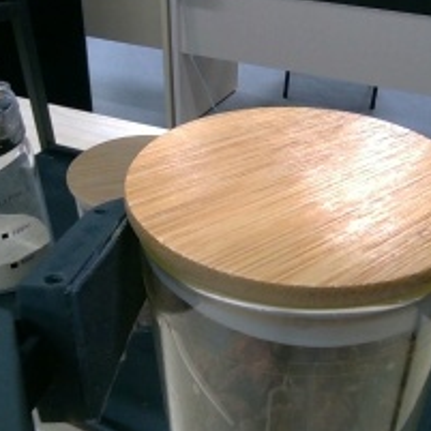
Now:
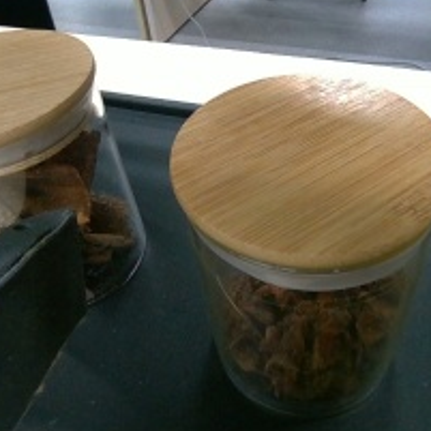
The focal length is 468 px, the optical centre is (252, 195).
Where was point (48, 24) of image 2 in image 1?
[87, 101]
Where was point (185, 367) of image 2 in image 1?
hidden
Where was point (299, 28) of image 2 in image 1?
hidden
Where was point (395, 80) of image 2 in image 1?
hidden
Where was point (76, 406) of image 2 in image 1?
[160, 395]
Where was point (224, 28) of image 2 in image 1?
hidden
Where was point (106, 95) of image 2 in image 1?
hidden
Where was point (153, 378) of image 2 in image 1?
hidden
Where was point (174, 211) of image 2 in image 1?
hidden
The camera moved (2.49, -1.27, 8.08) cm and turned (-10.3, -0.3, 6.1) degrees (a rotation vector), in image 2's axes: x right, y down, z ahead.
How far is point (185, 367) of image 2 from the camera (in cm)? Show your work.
Same point in image 1: hidden, so can't triangulate
Estimated depth ≈ 16.6 cm
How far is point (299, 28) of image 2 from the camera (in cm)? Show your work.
Same point in image 1: hidden, so can't triangulate
Estimated depth ≈ 181.7 cm
